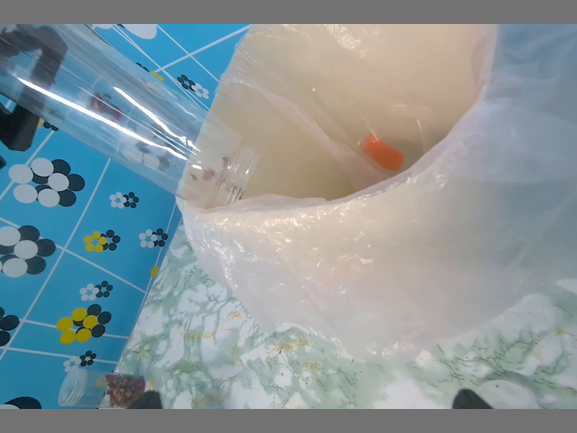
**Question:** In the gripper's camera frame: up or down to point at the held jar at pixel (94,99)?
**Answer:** up

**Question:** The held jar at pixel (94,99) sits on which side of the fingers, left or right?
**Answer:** left

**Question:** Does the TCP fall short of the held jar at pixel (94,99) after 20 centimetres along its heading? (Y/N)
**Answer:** N

